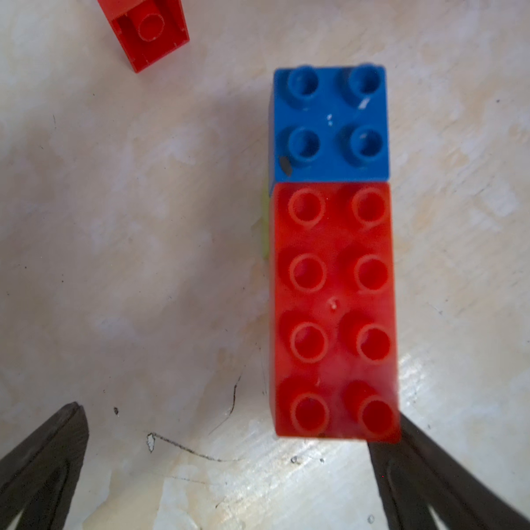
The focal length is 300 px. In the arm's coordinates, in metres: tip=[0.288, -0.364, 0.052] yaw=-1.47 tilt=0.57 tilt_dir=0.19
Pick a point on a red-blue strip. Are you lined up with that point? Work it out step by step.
Red-blue strip: at (334, 274)
Where the gripper would land: (227, 380)
Offset right in the picture ≈ 0.030 m
Offset up in the picture ≈ 0.043 m
Picture right, in the arm's axes = (cos(yaw), sin(yaw)) = (cos(-1.47), sin(-1.47)) = (0.101, -0.995)
Picture up, in the arm's axes = (-sin(yaw), cos(yaw)) = (0.995, 0.101)
Move = offset right * picture right + offset up * picture up = 0.030 * (0.101, -0.995) + 0.043 * (0.995, 0.101) = (0.046, -0.026) m
Goal = tip + move = (0.288, -0.364) + (0.046, -0.026) = (0.334, -0.390) m
Distance to move = sqrt(0.046^2 + (-0.026)^2) = 0.053 m
Lined up (within 0.02 m)? 0.053 >= 0.02, so no
